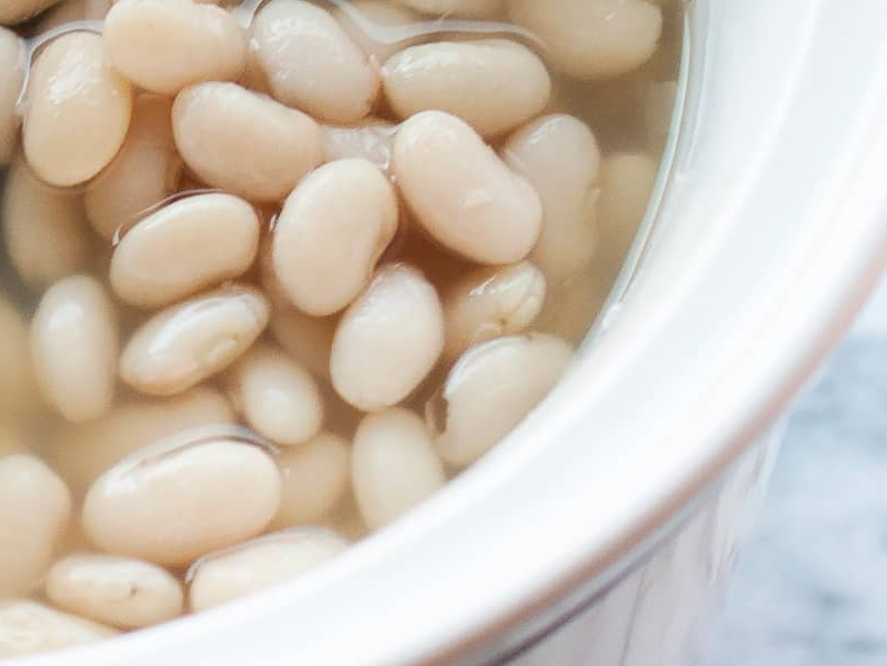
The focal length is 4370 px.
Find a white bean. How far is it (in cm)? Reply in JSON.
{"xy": [183, 499], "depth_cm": 47.6}
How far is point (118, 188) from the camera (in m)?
0.510
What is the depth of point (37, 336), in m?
0.502
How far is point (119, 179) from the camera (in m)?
0.510
